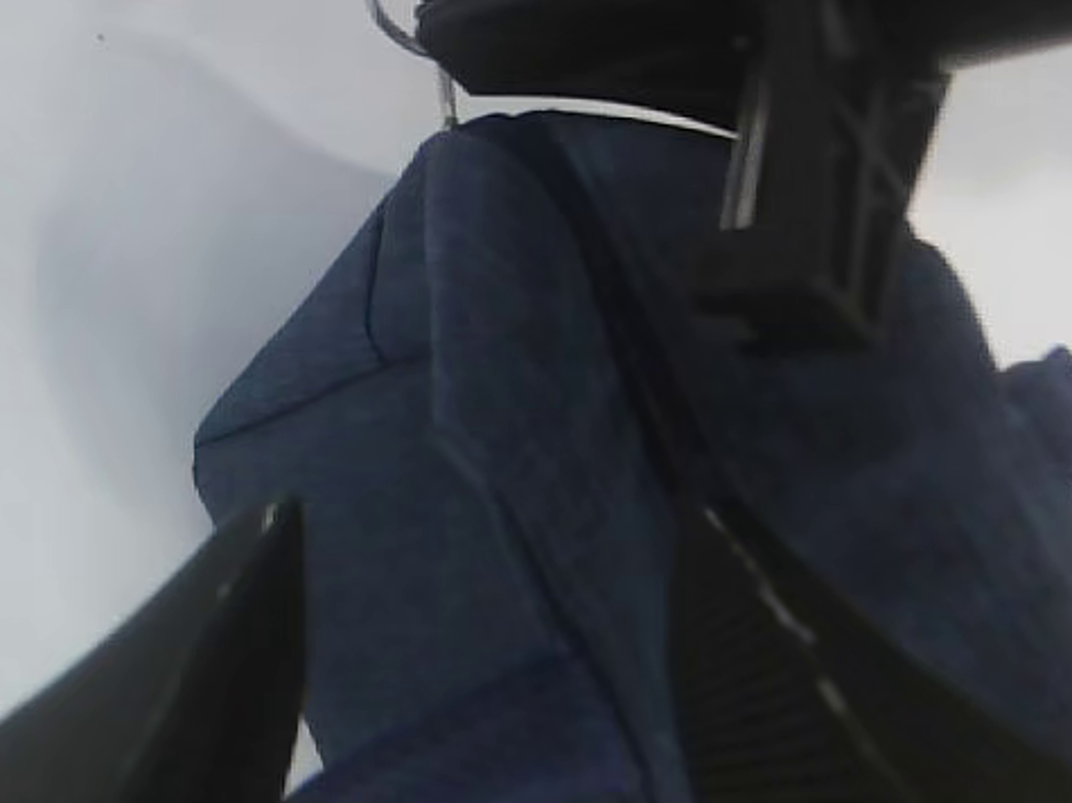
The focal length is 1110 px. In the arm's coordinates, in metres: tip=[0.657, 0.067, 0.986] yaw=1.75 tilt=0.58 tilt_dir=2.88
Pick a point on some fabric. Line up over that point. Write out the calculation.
Fabric: at (978, 587)
Spot straight below the gripper: (335, 534)
Gap right in the picture ≈ 0.070 m
Gap up in the picture ≈ 0.000 m
Picture right, in the arm's axes = (cos(yaw), sin(yaw)) = (cos(1.75), sin(1.75)) = (-0.178, 0.984)
Picture up, in the arm's axes = (-sin(yaw), cos(yaw)) = (-0.984, -0.178)
Move = gap right × picture right + gap up × picture up = 0.070 × (-0.178, 0.984) + 0.000 × (-0.984, -0.178) = (-0.012, 0.069) m
New position = tip + move = (0.657, 0.067) + (-0.012, 0.069) = (0.645, 0.136) m
Distance to move = √((-0.012)² + 0.069²) = 0.070 m
Already lined up (within 0.02 m)? 0.070 ≥ 0.02, so no
